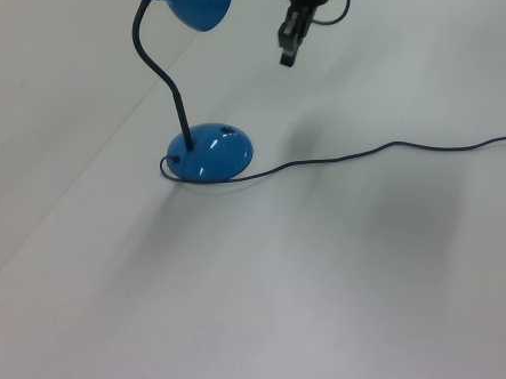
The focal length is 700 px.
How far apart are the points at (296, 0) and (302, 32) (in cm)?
6.5
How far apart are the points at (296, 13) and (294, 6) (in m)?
0.012
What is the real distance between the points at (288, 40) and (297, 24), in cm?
2.8
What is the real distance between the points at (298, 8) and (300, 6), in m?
0.005
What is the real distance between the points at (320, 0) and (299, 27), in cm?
5.8
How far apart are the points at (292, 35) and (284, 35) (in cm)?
1.4
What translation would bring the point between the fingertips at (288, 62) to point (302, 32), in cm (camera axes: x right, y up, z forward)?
1.8, 4.2, -5.8
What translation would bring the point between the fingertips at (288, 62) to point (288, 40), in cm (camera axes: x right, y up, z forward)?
-0.4, 2.8, -8.0
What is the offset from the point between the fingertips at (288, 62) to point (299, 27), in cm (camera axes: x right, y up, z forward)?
1.4, 4.8, -7.0
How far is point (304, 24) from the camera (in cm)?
106.4
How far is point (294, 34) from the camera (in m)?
1.030
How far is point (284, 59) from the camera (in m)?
1.115
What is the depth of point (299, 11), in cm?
103.3
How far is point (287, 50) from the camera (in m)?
1.105
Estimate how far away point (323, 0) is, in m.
1.032
